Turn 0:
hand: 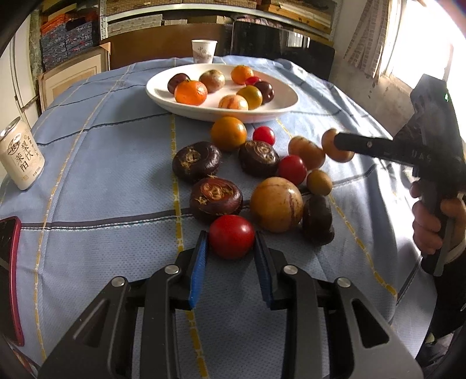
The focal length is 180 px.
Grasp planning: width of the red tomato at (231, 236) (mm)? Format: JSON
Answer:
{"answer_mm": 30}
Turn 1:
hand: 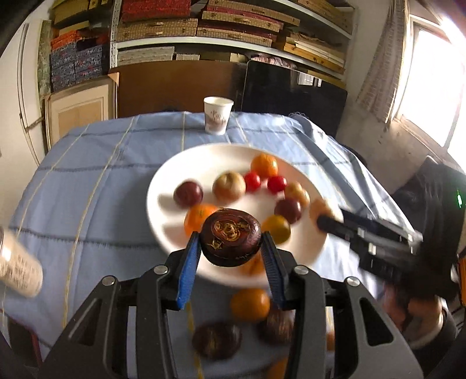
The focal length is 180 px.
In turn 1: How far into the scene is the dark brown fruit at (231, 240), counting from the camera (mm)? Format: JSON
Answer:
{"answer_mm": 110}
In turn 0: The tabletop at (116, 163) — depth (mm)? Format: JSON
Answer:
{"answer_mm": 170}
